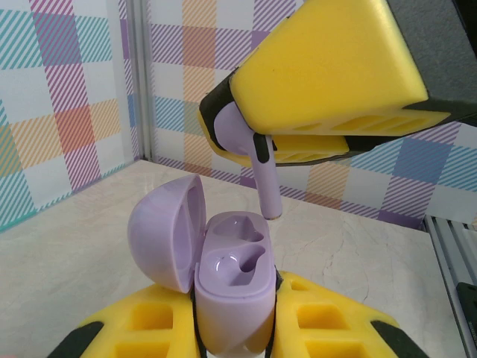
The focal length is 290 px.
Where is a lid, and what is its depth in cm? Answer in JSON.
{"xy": [165, 231], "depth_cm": 6.3}
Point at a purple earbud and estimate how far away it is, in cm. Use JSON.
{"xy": [257, 168], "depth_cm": 7.4}
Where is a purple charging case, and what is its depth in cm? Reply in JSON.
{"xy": [235, 280], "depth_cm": 7.2}
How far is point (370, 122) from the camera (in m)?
0.074
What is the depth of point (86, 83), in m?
0.639
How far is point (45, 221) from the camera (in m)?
0.536
